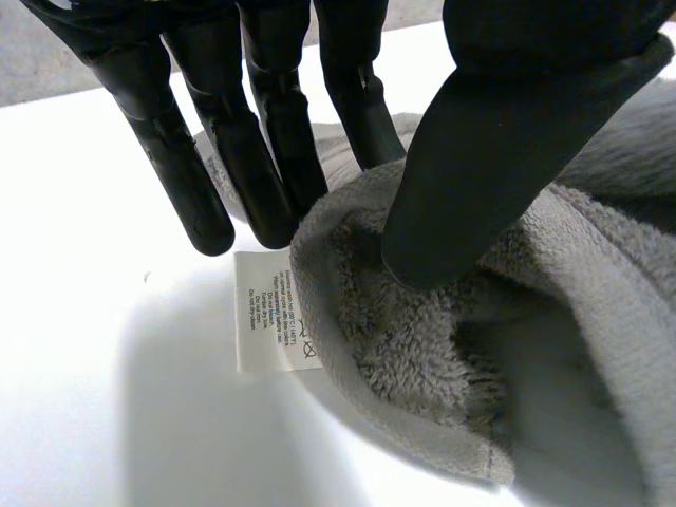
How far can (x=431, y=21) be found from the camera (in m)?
0.807

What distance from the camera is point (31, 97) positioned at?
21.83 inches

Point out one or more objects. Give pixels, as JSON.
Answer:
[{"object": "white care label", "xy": [269, 322]}]

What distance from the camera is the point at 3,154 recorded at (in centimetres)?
44.9

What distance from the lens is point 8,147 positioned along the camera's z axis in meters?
0.460

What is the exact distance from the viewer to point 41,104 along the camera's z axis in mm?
546

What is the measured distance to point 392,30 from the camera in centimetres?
76.8

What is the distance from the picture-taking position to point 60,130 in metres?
0.490
